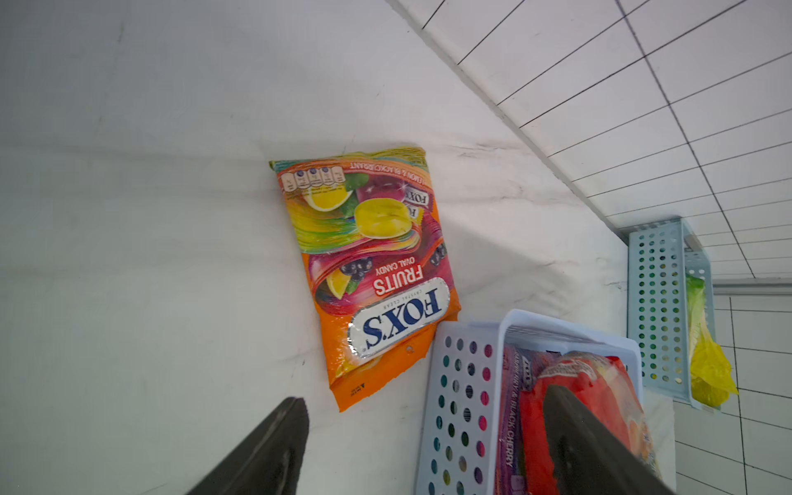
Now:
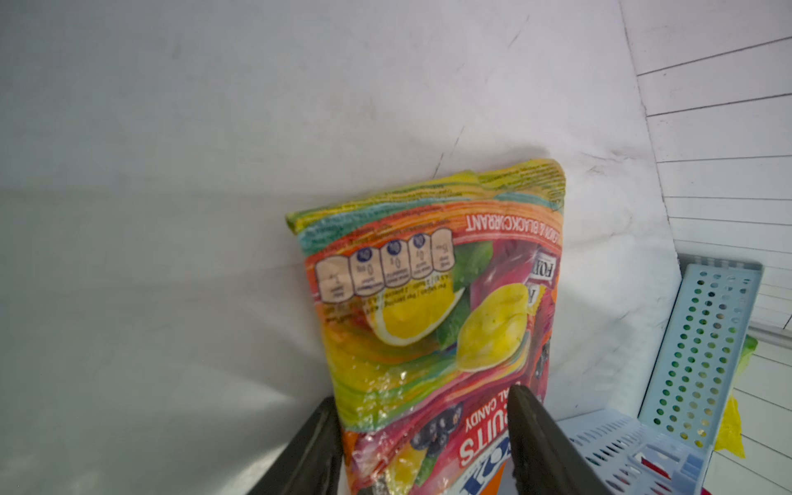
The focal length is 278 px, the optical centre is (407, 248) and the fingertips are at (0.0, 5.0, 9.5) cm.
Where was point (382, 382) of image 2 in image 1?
[315, 227]
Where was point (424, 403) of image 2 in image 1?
[344, 248]
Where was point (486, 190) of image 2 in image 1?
[361, 154]
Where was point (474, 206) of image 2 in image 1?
[352, 158]
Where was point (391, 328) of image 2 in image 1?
[316, 203]
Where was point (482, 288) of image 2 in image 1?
[364, 193]
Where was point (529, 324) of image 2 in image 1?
[415, 228]
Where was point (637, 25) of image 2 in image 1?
[482, 77]
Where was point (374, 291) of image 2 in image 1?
[306, 187]
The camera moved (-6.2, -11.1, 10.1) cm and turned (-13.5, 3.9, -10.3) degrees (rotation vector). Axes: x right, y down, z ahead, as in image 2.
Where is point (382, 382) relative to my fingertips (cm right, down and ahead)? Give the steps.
Same point in image 1: (315, 227)
Lens distortion: small
Without the rotation = (315, 227) rotated by (13.5, -3.9, 10.3) degrees = (300, 138)
Shift in y = 138 - 382 = -244 px
Pixels from centre = 138 - 248 = -110 px
Depth = (focal length * move down - pixels from centre * move ahead) / shift = (278 * (-11.1) - (-110) * 10.1) / (-244) = (-3085.8 - (-1111)) / (-244) = -1974.8 / (-244) = 8.1 cm
Right of the camera ~ -0.7 cm
Down from the camera ~ 3.7 cm
Offset = (right, down, depth) - fingertips = (-0.7, 3.7, 8.1) - (0.0, 5.0, 9.5) = (-0.7, -1.3, -1.4) cm
Would closing now pinch that exact spot? no
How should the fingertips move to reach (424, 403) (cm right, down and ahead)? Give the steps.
Same point in image 1: (344, 248)
Lens distortion: small
Without the rotation = (344, 248) rotated by (13.5, -3.9, 10.3) degrees = (328, 167)
Shift in y = 167 - 403 = -236 px
Pixels from centre = 167 - 248 = -81 px
Depth = (focal length * move down - pixels from centre * move ahead) / shift = (278 * (-11.1) - (-81) * 10.1) / (-236) = (-3085.8 - (-818.1)) / (-236) = -2267.7 / (-236) = 9.6 cm
Right of the camera ~ 0.6 cm
Down from the camera ~ 5.0 cm
Offset = (right, down, depth) - fingertips = (0.6, 5.0, 9.6) - (0.0, 5.0, 9.5) = (0.6, 0.0, 0.1) cm
Would closing now pinch that exact spot? yes
